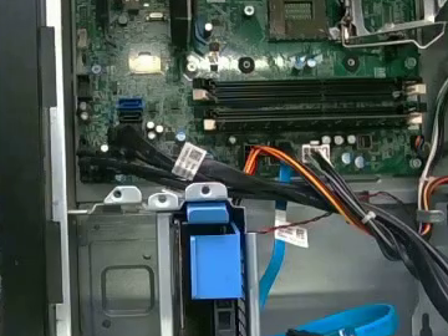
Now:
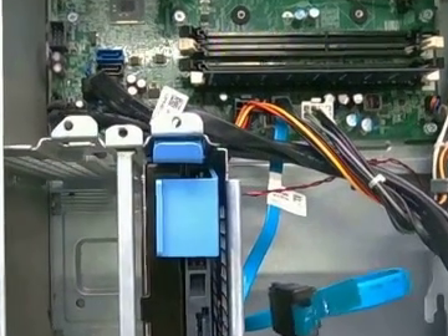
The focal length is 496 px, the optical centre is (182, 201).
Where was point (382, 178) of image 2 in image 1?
[373, 215]
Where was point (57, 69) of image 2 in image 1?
[84, 117]
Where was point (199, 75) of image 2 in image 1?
[212, 122]
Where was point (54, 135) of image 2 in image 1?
[106, 200]
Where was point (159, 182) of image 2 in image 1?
[193, 238]
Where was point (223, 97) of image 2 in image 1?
[232, 140]
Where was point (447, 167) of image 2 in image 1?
[430, 199]
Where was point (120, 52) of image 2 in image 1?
[139, 101]
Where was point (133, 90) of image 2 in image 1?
[152, 134]
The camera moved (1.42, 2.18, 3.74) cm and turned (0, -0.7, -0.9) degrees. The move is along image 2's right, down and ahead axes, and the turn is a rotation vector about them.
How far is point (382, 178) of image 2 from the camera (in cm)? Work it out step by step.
Same point in image 1: (373, 215)
Lens distortion: small
Without the rotation = (373, 215) rotated by (0, 0.7, 0.9) degrees = (380, 218)
Parallax in y = 218 − 178 = 40 px
Pixels from centre = 218 − 201 = 17 px
Depth = (focal length × move down − pixels from centre × move ahead) / parallax = (496 × 2.18 − 17 × 3.74) / 40 = (1081.28 − 63.58) / 40 = 1017.7 / 40 = 25.4 cm
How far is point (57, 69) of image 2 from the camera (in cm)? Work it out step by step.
Same point in image 1: (84, 117)
Lens distortion: small
Without the rotation = (84, 117) rotated by (0, 0.7, 0.9) degrees = (92, 116)
Parallax in y = 116 − 69 = 47 px
Pixels from centre = 116 − 201 = -85 px
Depth = (focal length × move down − pixels from centre × move ahead) / parallax = (496 × 2.18 − (-85) × 3.74) / 47 = (1081.28 − (-317.9)) / 47 = 1399.18 / 47 = 29.8 cm
